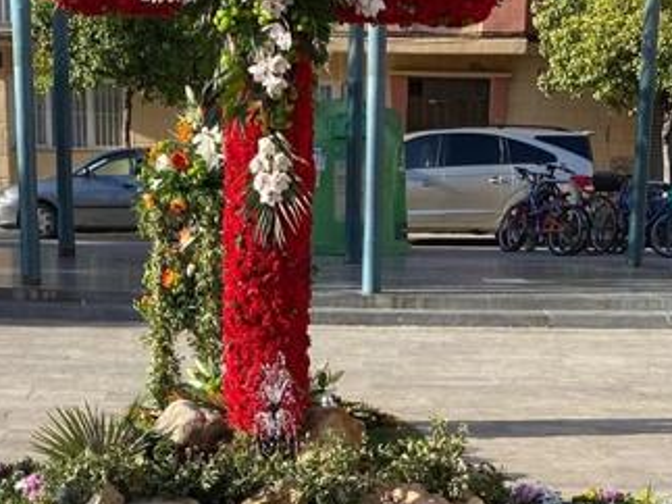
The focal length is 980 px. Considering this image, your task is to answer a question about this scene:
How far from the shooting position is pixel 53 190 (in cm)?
1476

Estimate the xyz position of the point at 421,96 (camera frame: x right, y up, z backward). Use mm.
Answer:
(1854, 3364, -21021)

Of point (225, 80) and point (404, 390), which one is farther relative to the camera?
point (404, 390)

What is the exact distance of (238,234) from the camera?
4497mm

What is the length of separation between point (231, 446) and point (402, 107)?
17.1 m

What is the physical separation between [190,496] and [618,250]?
33.0ft

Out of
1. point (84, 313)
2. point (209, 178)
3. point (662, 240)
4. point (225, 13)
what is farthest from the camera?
point (662, 240)

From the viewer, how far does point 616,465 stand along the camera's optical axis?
5.51 m

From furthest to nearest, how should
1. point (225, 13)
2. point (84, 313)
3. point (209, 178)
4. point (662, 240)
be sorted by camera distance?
1. point (662, 240)
2. point (84, 313)
3. point (209, 178)
4. point (225, 13)

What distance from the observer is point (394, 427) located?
214 inches

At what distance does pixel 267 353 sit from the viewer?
4555mm

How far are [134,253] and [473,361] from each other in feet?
19.1

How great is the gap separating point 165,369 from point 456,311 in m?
4.24

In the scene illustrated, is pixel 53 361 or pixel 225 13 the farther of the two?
pixel 53 361

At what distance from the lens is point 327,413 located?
4.87 meters

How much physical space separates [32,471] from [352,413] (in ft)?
5.44

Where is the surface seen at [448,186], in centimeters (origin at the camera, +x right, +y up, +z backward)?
(170, 99, -1469)

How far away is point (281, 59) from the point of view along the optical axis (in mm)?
4156

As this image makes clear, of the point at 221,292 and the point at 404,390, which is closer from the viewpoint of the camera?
the point at 221,292

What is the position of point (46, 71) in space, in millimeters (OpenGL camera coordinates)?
(-4992, 3118, -16985)

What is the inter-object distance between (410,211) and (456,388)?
781cm

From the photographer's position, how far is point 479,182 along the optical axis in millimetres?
14618

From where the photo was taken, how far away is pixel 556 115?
814 inches
